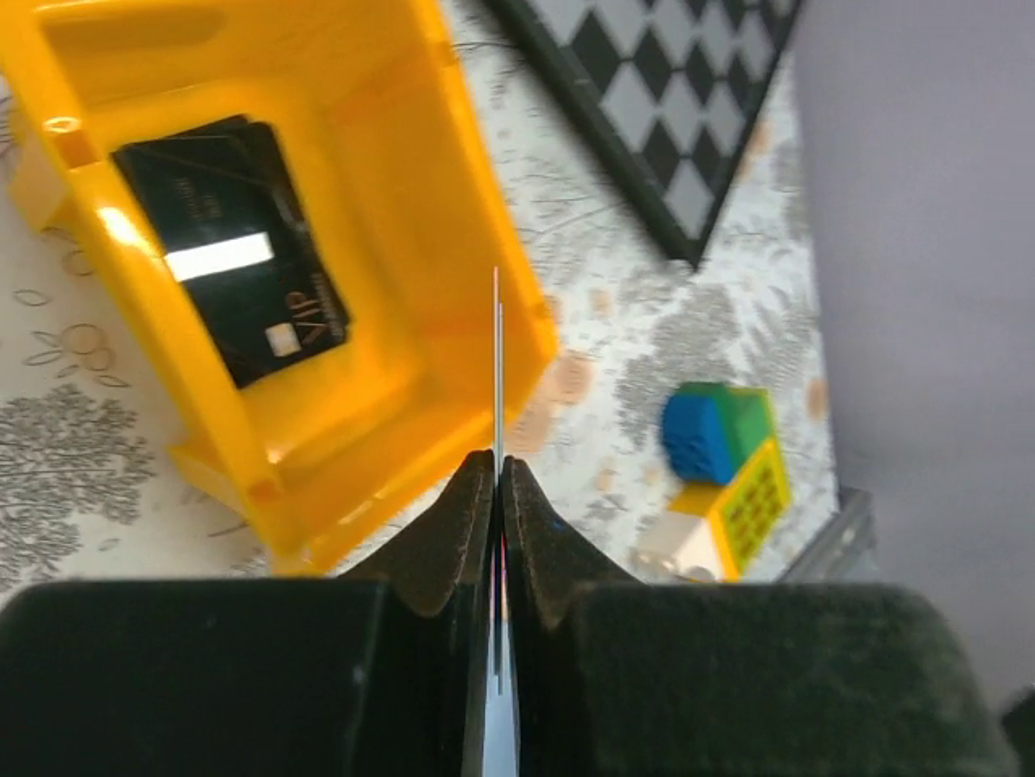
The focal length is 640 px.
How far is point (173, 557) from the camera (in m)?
0.221
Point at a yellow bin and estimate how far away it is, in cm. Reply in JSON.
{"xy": [317, 449], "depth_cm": 25.0}
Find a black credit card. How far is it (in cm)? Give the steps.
Position in the image: (214, 186)
Edge pixels: (187, 131), (288, 364)
Apparent size = √((288 - 187)² + (364 - 131)²) = 254 px
Real size ≈ 8.5 cm
Depth = focal length · real size / apparent size = 640 · 8.5 / 254 = 21.4 cm
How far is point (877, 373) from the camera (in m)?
0.600
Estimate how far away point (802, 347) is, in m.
0.552
